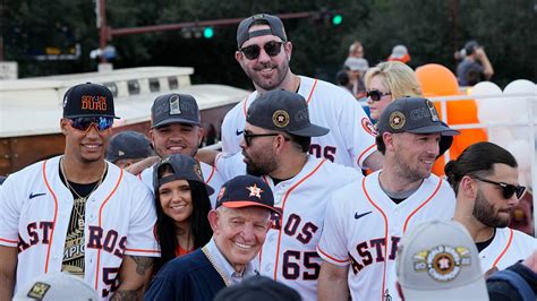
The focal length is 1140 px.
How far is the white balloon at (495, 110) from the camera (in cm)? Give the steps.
Opposite edges: (477, 109), (514, 109)
True span ≈ 31.8 cm
Span in pixels = 514 - 477 = 37 px
Distance from the camera = focal length · true span / span in pixels = 1140 · 31.8 / 37 = 979.8 cm
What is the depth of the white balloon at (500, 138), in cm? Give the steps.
Opposite edges: (488, 138), (514, 138)
True span ≈ 22.1 cm
Span in pixels = 514 - 488 = 26 px
Distance from the camera = focal length · true span / span in pixels = 1140 · 22.1 / 26 = 969.0 cm
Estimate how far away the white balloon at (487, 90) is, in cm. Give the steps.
Opposite edges: (477, 105), (501, 89)
True span ≈ 27.9 cm
Span in pixels = √((501 - 477)² + (105 - 89)²) = 29 px
Distance from the camera = focal length · true span / span in pixels = 1140 · 27.9 / 29 = 1096.8 cm
